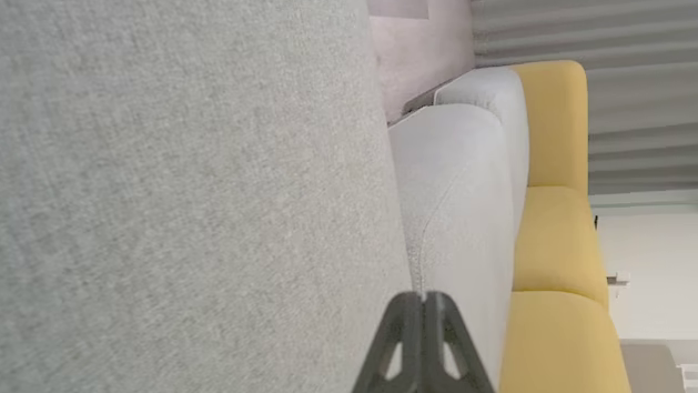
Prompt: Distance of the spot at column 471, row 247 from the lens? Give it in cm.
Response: 83.3 centimetres.

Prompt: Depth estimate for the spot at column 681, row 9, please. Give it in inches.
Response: 122.7 inches.

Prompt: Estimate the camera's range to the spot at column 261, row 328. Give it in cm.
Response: 20.3 centimetres.

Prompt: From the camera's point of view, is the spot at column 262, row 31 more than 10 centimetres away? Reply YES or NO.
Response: YES.

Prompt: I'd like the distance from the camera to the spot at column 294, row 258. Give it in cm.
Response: 23.2 centimetres.

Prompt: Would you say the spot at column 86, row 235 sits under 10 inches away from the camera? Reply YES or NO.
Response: YES.

